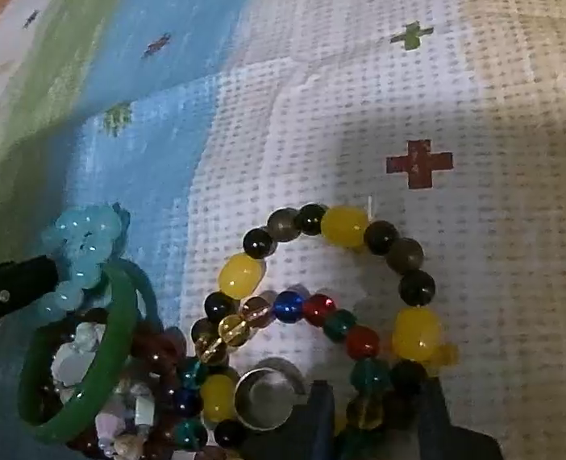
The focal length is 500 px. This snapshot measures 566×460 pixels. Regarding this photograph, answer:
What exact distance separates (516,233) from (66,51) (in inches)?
12.20

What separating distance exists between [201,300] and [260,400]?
0.041 m

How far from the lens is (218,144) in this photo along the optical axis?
19.0 centimetres

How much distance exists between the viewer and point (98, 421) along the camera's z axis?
0.139m

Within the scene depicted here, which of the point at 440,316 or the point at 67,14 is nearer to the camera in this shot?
the point at 440,316

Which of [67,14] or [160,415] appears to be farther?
[67,14]

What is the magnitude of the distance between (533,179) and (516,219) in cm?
1.4

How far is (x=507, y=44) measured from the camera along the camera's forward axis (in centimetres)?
15.5

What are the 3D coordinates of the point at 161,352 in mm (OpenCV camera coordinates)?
(-41, 39, 156)

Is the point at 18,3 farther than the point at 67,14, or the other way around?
the point at 18,3

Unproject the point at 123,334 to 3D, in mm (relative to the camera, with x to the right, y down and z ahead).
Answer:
(-52, 32, 153)

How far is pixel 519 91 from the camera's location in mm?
144

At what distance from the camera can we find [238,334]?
14.5 cm

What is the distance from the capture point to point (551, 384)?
0.345 feet

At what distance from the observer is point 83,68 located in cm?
28.1

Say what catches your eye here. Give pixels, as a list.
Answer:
- multicolour bead strand [303, 312]
- green bangle [78, 361]
- yellow-and-dark bead bracelet [336, 284]
- silver ring [264, 393]

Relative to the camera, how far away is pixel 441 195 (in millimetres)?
140

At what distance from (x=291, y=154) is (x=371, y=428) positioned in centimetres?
9.5
